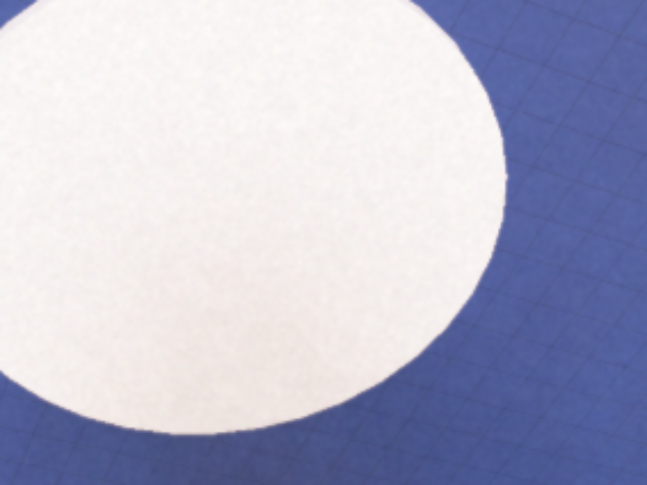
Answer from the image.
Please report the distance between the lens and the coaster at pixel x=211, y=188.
around 7.5 inches

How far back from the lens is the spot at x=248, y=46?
around 6.9 inches

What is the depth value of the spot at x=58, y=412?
around 8.7 inches

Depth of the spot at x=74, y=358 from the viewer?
around 8.2 inches

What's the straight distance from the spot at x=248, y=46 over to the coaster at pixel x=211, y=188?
around 1.1 inches

